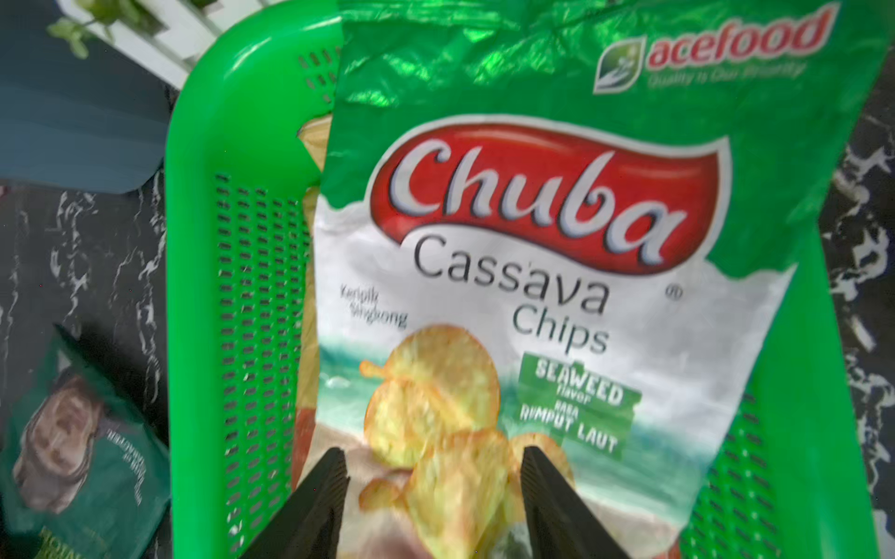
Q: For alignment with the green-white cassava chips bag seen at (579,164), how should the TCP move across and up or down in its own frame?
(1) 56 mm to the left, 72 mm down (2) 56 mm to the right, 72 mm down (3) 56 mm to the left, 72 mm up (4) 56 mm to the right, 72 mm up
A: (4) 56 mm to the right, 72 mm up
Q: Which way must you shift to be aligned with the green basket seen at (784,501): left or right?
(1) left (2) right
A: (2) right
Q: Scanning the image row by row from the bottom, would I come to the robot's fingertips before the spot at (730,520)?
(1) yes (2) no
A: (2) no
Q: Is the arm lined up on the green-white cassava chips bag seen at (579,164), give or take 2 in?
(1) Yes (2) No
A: (2) No
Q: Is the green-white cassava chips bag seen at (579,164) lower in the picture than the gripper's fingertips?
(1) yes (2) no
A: (2) no
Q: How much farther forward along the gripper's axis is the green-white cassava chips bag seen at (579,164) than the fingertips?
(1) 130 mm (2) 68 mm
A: (2) 68 mm
